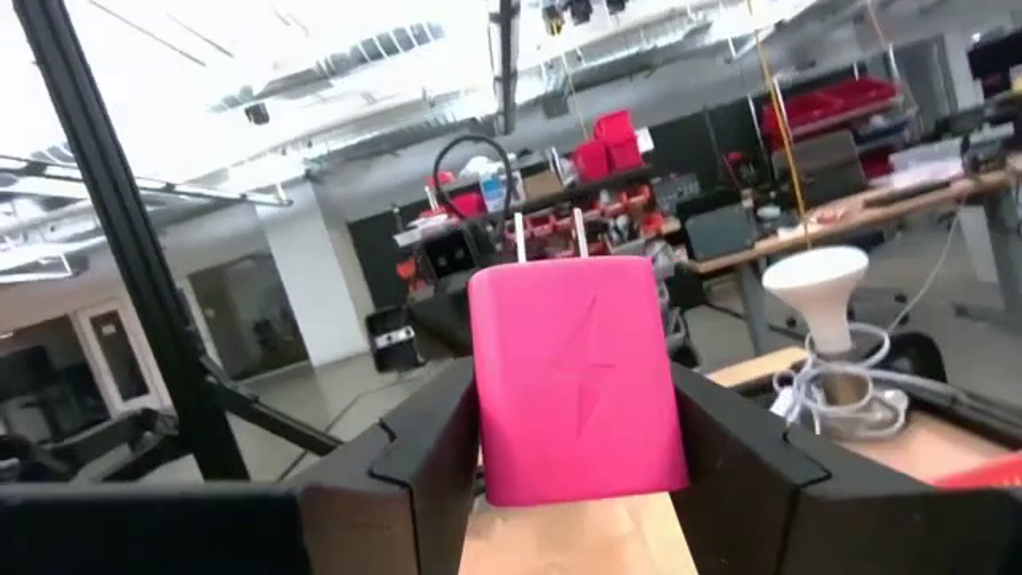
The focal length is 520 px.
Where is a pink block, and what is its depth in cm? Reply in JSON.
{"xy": [577, 380], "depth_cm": 8.8}
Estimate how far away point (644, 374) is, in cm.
8.8
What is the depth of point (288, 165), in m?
4.895
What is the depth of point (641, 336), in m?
0.090
